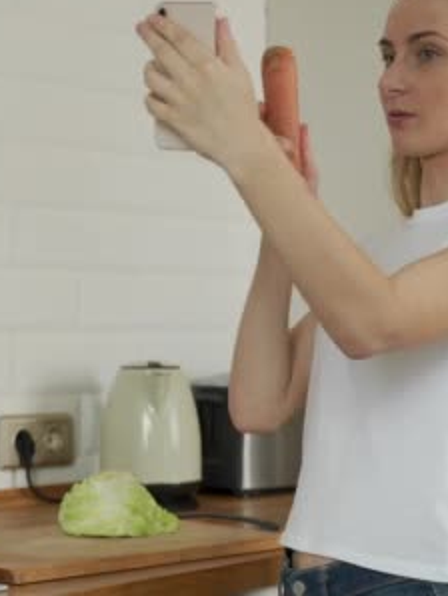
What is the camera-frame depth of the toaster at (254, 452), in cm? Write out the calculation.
Edge pixels: (224, 374), (224, 493)
True size parallel to the image plane ≈ 19.1 cm
Size in the image = 493 − 374 = 119 px
Focal length ≈ 1630 px
Depth = focal length × true size ÷ size in the image = 1630 × 19.1 ÷ 119 = 261.6 cm
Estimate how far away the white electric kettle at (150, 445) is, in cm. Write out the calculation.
Edge pixels: (164, 362), (164, 506)
True size parallel to the image plane ≈ 21.7 cm
Size in the image = 506 − 362 = 144 px
Depth = focal length × true size ÷ size in the image = 1630 × 21.7 ÷ 144 = 245.6 cm
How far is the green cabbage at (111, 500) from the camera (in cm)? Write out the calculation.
Edge pixels: (57, 518), (179, 518)
True size parallel to the image plane ≈ 15.9 cm
Size in the image = 179 − 57 = 122 px
Depth = focal length × true size ÷ size in the image = 1630 × 15.9 ÷ 122 = 212.4 cm
